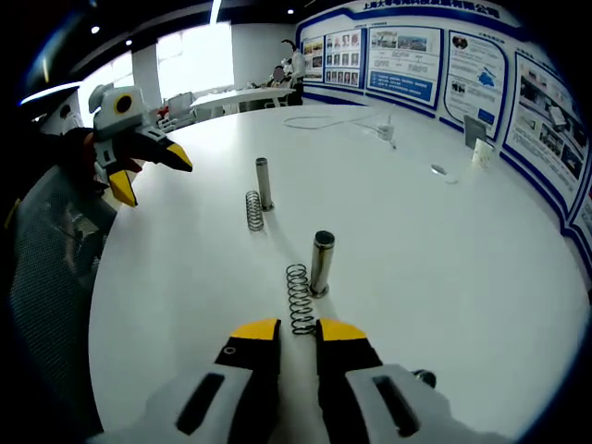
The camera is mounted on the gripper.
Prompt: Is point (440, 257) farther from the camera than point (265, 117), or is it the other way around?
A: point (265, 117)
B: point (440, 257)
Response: A

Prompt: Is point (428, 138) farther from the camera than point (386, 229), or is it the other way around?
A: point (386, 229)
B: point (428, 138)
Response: B

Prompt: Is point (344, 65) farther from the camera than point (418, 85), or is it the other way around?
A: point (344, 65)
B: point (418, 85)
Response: A

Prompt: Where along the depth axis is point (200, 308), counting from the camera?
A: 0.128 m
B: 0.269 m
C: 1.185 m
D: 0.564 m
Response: A

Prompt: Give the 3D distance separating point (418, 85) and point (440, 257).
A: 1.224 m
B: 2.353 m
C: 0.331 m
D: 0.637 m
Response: B

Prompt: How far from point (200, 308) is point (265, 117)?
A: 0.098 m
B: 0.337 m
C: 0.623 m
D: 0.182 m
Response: C

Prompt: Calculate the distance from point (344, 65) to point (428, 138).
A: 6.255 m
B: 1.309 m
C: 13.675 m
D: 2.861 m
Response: D

